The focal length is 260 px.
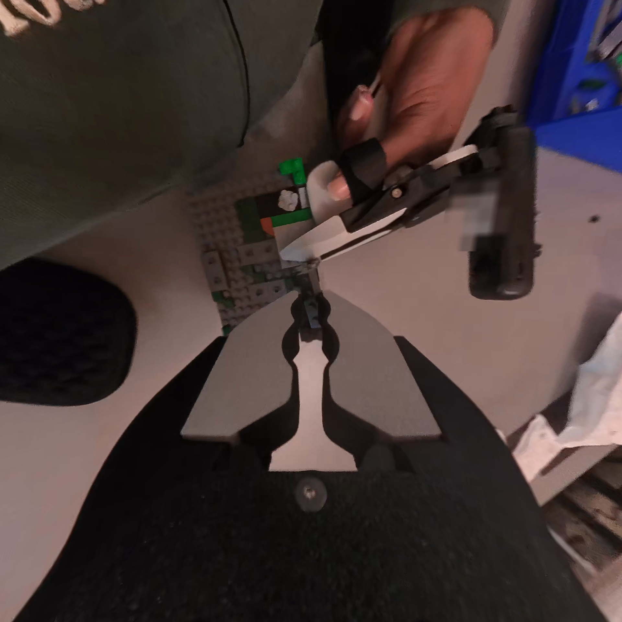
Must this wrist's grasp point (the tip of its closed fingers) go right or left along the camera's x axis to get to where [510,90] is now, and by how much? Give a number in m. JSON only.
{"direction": "right", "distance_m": 0.212}

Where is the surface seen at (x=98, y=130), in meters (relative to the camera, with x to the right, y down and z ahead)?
(-0.094, -0.080, 0.116)

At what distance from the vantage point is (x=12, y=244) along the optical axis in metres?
0.122

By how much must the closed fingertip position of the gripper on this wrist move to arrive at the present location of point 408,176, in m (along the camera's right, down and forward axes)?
(0.056, -0.069, 0.007)

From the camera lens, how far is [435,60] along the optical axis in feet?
0.507

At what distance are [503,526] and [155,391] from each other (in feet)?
0.983

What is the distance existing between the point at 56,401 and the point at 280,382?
27.7cm

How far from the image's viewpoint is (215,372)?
81 mm

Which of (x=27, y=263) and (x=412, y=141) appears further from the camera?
(x=27, y=263)

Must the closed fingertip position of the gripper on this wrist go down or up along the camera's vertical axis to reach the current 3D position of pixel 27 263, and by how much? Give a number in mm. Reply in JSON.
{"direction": "up", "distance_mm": 30}

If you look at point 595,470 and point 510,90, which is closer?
point 510,90

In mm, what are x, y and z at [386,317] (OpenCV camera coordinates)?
(90, 7, 310)

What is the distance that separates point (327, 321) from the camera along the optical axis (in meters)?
0.104

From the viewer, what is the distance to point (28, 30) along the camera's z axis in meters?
0.079

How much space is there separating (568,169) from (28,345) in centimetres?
59.1

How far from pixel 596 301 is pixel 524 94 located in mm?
303

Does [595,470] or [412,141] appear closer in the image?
[412,141]

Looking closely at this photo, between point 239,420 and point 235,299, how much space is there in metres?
0.158

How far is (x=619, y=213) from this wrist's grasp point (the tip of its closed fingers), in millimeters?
479

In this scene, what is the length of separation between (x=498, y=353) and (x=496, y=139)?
0.292 meters

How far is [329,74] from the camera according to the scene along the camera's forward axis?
0.229m

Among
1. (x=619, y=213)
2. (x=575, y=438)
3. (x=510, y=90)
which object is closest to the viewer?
(x=510, y=90)

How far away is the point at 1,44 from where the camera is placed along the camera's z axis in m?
0.079

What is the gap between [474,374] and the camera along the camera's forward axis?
1.183 feet

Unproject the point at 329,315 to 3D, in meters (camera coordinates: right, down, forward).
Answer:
(0.008, 0.002, 0.108)

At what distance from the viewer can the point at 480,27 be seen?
15.1 cm

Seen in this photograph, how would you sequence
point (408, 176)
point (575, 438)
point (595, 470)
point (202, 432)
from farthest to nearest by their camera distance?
point (595, 470)
point (575, 438)
point (408, 176)
point (202, 432)
